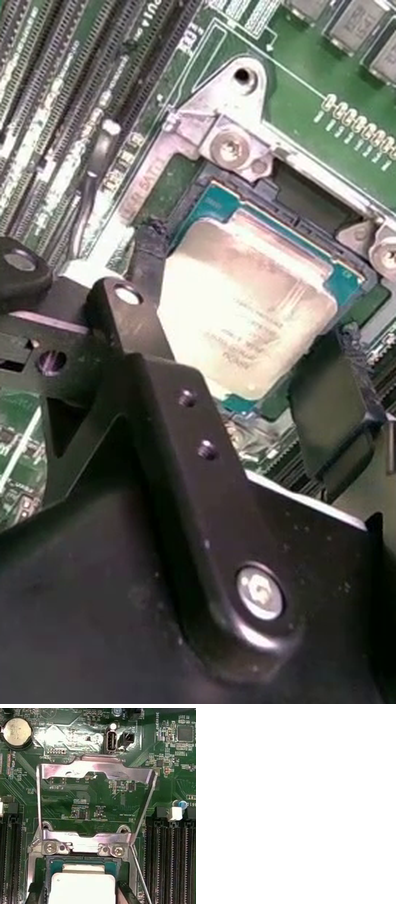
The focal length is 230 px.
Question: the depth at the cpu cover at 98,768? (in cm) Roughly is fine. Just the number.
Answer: 16

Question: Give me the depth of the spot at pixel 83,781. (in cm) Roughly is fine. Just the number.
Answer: 16

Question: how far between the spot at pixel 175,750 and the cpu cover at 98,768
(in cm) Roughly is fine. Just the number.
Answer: 6

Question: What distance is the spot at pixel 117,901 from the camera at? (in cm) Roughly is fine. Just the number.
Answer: 15

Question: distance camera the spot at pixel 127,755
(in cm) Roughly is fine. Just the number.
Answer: 17

